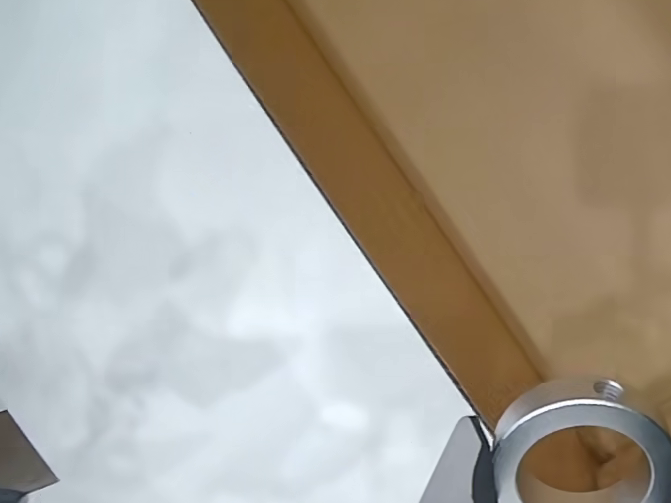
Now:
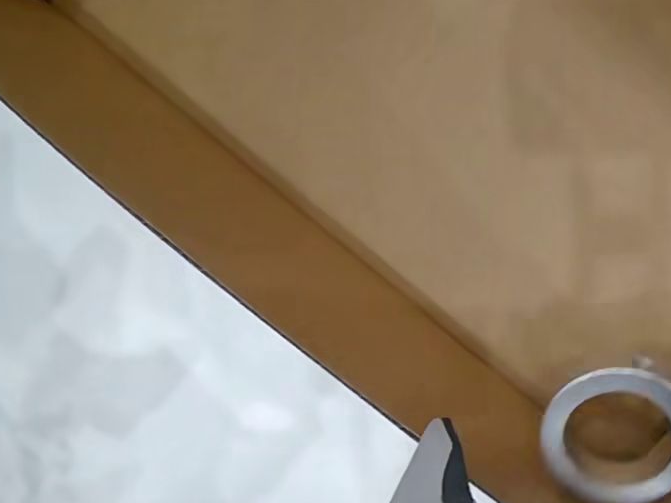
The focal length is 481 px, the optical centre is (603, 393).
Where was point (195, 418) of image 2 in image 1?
[278, 405]
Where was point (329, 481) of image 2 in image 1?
[388, 483]
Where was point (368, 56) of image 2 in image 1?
[515, 138]
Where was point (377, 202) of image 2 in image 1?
[494, 255]
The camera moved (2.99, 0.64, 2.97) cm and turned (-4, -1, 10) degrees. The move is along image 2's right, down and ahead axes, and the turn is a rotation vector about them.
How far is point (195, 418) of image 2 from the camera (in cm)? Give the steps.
Same point in image 1: (278, 405)
Lens distortion: too large to triangulate
Depth by eye ≈ 22.1 cm
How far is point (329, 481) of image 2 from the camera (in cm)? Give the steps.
Same point in image 1: (388, 483)
Lens distortion: small
With the camera's turn undone = (388, 483) rotated by (4, 1, -10) degrees = (416, 483)
Parallax in x = 416 - 329 = 87 px
Pixels from centre = 416 - 603 = -187 px
Depth = (focal length × move right - pixels from centre × move ahead) / parallax = (481 × 2.99 - (-187) × 2.97) / 87 = (1438.19 - (-555.39)) / 87 = 1993.58 / 87 = 22.9 cm
